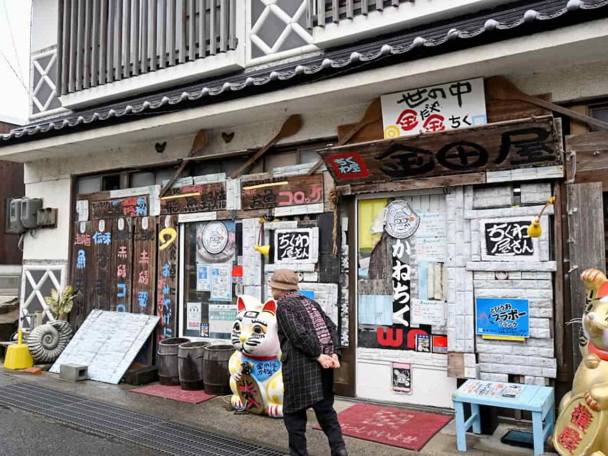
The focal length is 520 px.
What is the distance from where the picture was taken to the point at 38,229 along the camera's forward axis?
11358mm

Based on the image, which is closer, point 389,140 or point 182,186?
point 389,140

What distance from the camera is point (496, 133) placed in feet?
19.5

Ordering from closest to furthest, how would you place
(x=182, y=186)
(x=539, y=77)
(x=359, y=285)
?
(x=539, y=77)
(x=359, y=285)
(x=182, y=186)

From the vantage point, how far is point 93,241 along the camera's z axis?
1031cm

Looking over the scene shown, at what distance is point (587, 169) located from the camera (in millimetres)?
5769

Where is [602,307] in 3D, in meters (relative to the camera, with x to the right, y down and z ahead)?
(2.68, 0.71, 4.69)

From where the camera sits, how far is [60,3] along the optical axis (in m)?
11.3

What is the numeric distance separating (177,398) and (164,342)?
4.07 feet

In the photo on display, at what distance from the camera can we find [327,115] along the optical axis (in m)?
7.69

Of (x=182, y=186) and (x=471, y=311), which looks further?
(x=182, y=186)

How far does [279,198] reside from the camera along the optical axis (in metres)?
7.96

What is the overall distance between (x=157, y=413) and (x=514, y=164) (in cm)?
545

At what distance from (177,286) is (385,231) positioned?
154 inches

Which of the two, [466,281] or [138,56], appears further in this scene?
[138,56]

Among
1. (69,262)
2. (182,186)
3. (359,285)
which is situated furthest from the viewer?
(69,262)

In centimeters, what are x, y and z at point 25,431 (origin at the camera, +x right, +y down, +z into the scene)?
(-321, 235, 604)

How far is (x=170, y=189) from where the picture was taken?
9259mm

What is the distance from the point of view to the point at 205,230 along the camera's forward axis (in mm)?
8850

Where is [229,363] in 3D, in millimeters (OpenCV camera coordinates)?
(-975, 1785, 6883)

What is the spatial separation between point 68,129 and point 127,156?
1114 millimetres

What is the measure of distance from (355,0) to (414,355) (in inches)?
205

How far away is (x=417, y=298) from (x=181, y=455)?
11.3 feet
